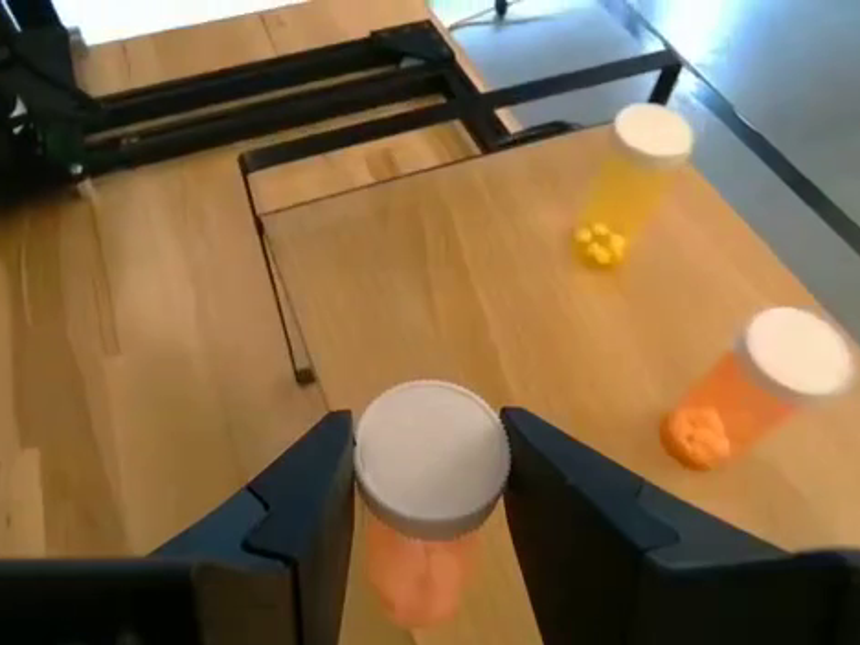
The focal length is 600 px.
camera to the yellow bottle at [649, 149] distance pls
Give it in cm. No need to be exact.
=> 19 centimeters
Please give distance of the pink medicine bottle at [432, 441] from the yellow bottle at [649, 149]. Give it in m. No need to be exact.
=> 0.15 meters
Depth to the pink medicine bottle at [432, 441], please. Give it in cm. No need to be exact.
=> 10 centimeters
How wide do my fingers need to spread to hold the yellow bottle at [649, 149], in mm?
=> 25 millimeters
